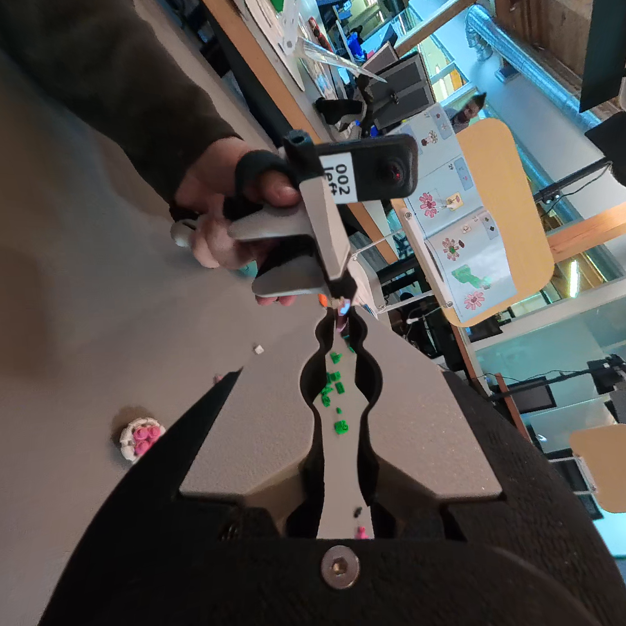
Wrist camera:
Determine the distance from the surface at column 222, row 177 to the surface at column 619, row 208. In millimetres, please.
3373
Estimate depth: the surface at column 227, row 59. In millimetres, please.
569
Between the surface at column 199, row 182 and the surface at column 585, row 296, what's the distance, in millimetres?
4438
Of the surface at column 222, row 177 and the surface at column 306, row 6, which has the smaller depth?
surface at column 222, row 177
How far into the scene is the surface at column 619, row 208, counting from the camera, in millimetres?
2432
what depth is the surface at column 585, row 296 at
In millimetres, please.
3412
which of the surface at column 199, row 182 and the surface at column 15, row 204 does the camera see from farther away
surface at column 199, row 182
